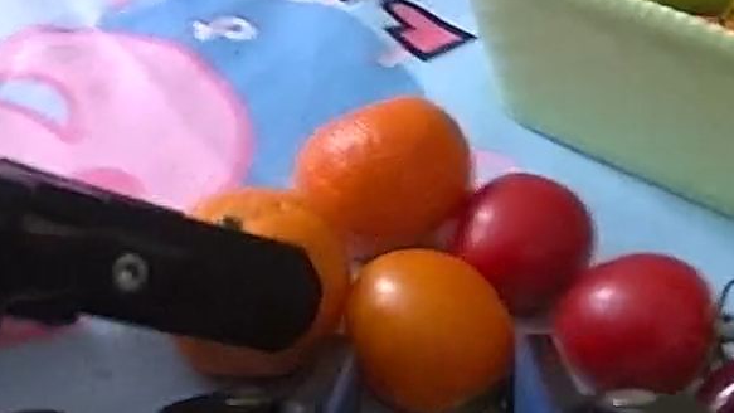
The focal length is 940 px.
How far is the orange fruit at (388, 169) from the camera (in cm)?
19.7
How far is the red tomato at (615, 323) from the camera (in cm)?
17.8
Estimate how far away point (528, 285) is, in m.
0.182
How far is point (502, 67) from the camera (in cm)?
25.4
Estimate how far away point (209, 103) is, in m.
0.255
